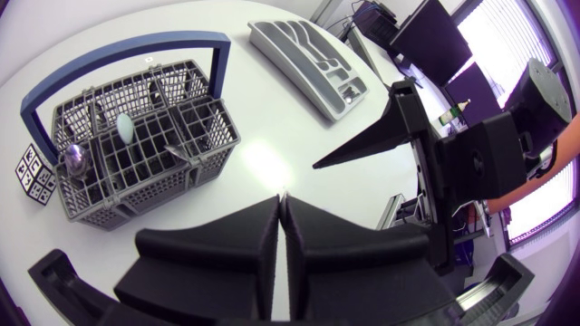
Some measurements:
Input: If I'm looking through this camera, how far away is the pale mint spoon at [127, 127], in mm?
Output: 152 mm or so.
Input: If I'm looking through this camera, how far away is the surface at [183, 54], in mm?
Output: 403 mm or so.
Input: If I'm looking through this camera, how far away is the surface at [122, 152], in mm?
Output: 161 mm or so.
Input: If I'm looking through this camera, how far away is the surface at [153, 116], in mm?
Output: 191 mm or so.
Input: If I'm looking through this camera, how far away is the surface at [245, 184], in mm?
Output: 333 mm or so.
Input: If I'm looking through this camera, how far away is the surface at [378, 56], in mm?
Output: 1024 mm or so.
